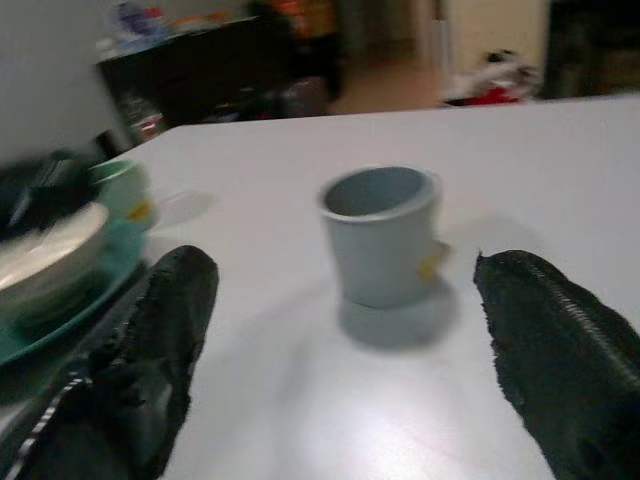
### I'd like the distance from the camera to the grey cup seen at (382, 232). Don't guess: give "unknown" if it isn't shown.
0.253 m

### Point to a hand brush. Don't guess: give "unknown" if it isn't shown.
unknown

